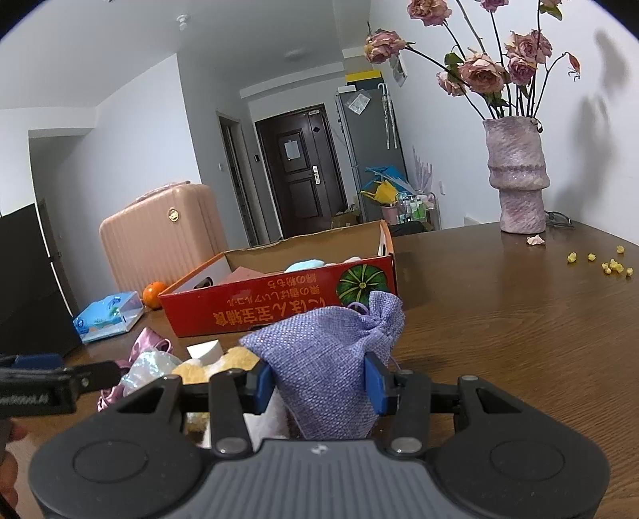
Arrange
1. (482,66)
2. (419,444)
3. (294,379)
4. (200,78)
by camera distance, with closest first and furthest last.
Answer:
(419,444), (294,379), (482,66), (200,78)

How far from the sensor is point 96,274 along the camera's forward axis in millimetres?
3122

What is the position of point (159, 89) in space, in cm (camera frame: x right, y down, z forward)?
(-166.7, -205.9, 222.7)

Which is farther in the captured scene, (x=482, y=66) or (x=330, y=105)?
(x=330, y=105)

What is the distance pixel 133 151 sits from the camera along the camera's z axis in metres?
2.50

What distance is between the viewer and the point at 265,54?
111.27 inches

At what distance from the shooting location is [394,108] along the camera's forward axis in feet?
8.14

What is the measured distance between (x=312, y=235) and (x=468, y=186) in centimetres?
112.5

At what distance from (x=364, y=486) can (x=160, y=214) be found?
0.66 metres

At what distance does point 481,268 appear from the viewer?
0.40 metres

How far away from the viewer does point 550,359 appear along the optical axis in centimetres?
19.1

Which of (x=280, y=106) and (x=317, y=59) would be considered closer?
(x=317, y=59)

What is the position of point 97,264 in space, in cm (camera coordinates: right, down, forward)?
(-289.9, -31.5, 305.6)

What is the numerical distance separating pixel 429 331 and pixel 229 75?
4.38 m

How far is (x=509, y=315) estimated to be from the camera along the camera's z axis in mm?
271

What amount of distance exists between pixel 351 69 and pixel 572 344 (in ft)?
13.05

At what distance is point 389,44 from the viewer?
34.3 cm

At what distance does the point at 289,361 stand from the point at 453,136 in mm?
1585

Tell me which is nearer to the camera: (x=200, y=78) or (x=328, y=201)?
(x=200, y=78)

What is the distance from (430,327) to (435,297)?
0.07 meters

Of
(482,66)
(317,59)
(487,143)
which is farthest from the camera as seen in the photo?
(317,59)

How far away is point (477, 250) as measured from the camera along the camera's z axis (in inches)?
18.52

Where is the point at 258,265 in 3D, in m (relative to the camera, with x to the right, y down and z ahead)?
(-0.123, -0.045, 0.585)
